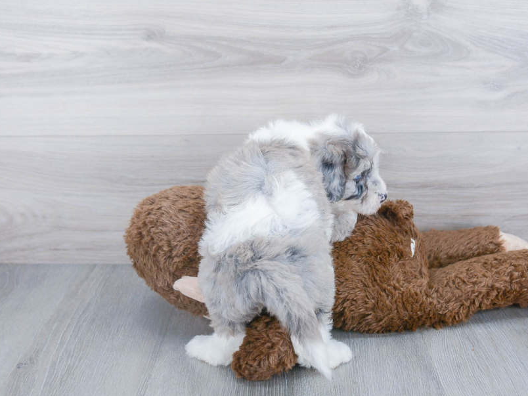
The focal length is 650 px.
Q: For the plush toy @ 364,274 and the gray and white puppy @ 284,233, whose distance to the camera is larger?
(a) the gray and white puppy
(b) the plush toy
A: b
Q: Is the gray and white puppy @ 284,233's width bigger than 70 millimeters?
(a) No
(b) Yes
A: b
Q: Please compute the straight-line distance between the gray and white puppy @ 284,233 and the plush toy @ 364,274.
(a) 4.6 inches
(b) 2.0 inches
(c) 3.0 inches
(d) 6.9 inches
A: d
